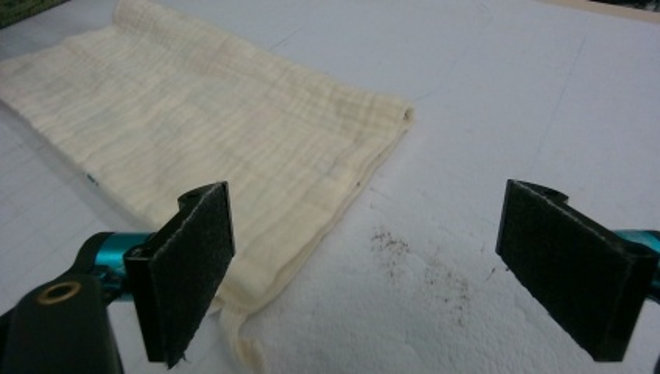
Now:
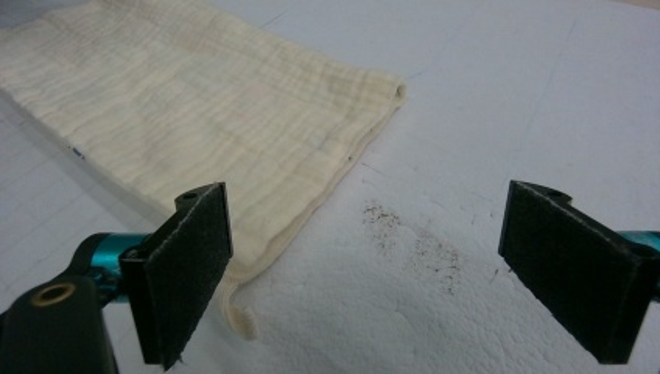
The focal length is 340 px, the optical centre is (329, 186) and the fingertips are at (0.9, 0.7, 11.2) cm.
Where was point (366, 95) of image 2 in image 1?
[374, 118]
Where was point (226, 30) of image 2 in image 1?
[236, 54]
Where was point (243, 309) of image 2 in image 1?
[252, 342]
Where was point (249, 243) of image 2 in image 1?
[258, 274]
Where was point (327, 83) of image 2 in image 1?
[335, 107]
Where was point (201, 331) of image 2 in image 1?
[210, 362]
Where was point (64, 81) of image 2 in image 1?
[80, 107]
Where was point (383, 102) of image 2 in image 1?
[391, 125]
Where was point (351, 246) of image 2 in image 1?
[359, 275]
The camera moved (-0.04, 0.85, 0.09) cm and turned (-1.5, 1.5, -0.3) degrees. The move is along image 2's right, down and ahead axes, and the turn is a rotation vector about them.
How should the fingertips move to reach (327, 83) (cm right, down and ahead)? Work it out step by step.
In image 1: (335, 107)
Lens distortion: small
Without the rotation = (335, 107) rotated by (1.5, -1.5, 0.3) degrees = (327, 98)
Shift in y = 98 - 83 = 15 px
Pixels from centre = 98 - 186 = -88 px
Depth = (focal length * move down - pixels from centre * move ahead) / shift = (340 * 0.85 - (-88) * 0.09) / 15 = (289 - (-7.92)) / 15 = 296.92 / 15 = 19.8 cm
Right of the camera = (x - centre x) * depth / focal length = (327 - 329) * 19.8 / 340 = -0.1 cm
Down from the camera = (y - centre y) * depth / focal length = (83 - 186) * 19.8 / 340 = -6.0 cm
Offset = (right, down, depth) - fingertips = (-0.1, -6.0, 19.8) - (0.9, 0.7, 11.2) = (-1.0, -6.7, 8.6) cm
Between the fingers? no
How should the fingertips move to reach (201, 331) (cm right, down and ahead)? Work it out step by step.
In image 1: (210, 362)
Lens distortion: small
Without the rotation = (210, 362) rotated by (1.5, -1.5, 0.3) degrees = (201, 352)
Shift in y = 352 - 331 = 21 px
Pixels from centre = 352 - 186 = 166 px
Depth = (focal length * move down - pixels from centre * move ahead) / shift = (340 * 0.85 - 166 * 0.09) / 21 = (289 - 14.94) / 21 = 274.06 / 21 = 13.1 cm
Right of the camera = (x - centre x) * depth / focal length = (201 - 329) * 13.1 / 340 = -4.9 cm
Down from the camera = (y - centre y) * depth / focal length = (331 - 186) * 13.1 / 340 = 5.6 cm
Offset = (right, down, depth) - fingertips = (-4.9, 5.6, 13.1) - (0.9, 0.7, 11.2) = (-5.8, 4.9, 1.9) cm
Between the fingers? no
